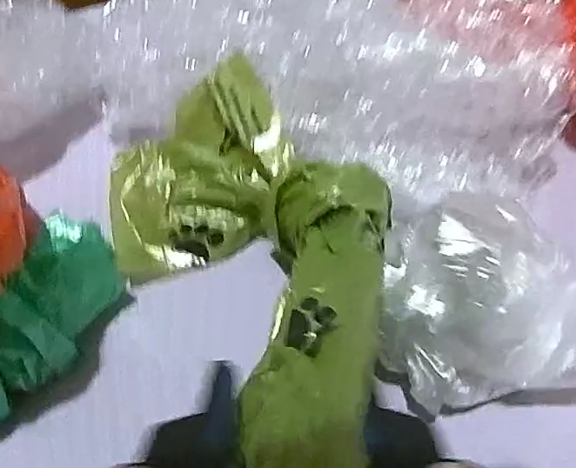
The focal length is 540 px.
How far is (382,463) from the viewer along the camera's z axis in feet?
0.260

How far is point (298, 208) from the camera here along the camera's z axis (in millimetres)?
134

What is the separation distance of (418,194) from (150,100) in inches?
3.99

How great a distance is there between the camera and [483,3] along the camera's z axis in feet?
0.547

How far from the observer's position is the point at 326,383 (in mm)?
91

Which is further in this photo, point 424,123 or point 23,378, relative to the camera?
point 424,123

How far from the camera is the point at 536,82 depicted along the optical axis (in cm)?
16.0

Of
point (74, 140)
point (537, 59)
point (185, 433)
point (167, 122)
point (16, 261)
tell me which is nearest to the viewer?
point (185, 433)

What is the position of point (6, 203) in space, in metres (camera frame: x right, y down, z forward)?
(-0.067, -0.008, 0.115)

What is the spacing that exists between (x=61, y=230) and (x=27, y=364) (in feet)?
0.129

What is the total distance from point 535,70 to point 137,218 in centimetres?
14.0

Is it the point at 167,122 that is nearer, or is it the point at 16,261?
the point at 16,261

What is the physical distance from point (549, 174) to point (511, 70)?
51 millimetres

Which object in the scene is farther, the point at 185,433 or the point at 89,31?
the point at 89,31

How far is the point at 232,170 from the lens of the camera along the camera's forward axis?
0.530 ft

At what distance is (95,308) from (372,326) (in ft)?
0.290

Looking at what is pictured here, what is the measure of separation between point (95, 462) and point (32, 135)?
0.152m

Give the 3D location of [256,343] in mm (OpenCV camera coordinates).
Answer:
(-9, 32, 153)

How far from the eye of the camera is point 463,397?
122mm

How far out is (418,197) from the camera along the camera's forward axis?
174 mm

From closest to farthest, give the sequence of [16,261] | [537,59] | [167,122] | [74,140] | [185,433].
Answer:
[185,433]
[16,261]
[537,59]
[167,122]
[74,140]

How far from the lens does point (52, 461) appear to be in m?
0.130

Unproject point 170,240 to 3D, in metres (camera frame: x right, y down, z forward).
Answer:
(-0.037, 0.002, 0.168)
